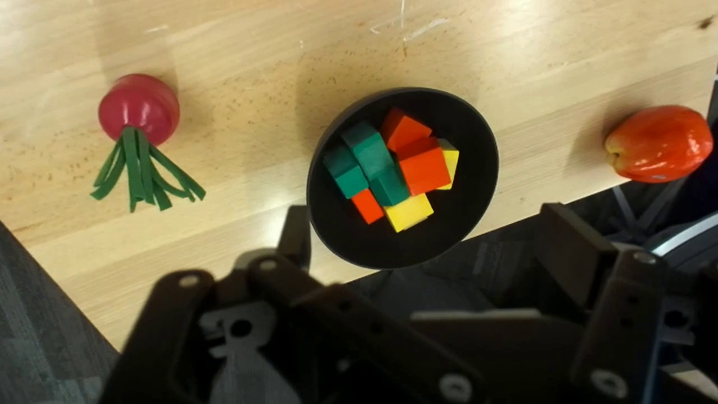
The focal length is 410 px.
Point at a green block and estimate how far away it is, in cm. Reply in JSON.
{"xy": [362, 139], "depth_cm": 34.4}
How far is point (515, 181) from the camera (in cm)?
44.3
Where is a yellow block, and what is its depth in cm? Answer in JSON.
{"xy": [412, 211], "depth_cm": 38.2}
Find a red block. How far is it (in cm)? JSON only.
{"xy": [422, 163], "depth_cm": 35.0}
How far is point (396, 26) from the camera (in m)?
0.349
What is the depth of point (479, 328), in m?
0.091
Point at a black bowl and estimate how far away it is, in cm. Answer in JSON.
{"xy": [380, 248], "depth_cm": 39.2}
